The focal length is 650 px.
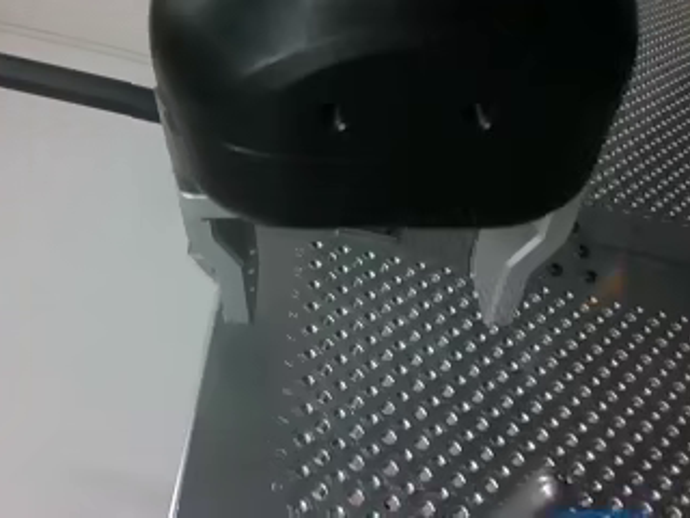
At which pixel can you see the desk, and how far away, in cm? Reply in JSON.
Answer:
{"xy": [460, 432], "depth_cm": 40.0}

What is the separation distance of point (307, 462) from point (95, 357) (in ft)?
0.47

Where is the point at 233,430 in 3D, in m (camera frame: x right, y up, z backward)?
(-0.062, -0.095, -0.359)

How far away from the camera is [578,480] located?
0.40 metres

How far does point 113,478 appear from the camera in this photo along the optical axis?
0.33 meters

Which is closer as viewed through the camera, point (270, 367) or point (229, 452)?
point (229, 452)

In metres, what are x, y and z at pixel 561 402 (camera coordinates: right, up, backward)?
(0.143, -0.095, -0.438)

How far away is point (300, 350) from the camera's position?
0.41 meters

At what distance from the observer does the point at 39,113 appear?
54.1 centimetres

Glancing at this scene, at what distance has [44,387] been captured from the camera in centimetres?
36.0

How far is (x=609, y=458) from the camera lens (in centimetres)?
41.7

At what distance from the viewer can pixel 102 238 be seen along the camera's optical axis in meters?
0.46

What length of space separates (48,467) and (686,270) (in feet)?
1.71

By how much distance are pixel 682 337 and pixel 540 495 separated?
0.21 m

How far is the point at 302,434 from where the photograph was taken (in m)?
0.37

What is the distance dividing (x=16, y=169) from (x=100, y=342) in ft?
0.58

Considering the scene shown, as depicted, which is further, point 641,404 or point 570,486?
point 641,404

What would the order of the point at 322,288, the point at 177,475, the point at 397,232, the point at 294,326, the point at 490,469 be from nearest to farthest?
the point at 177,475 → the point at 490,469 → the point at 294,326 → the point at 322,288 → the point at 397,232
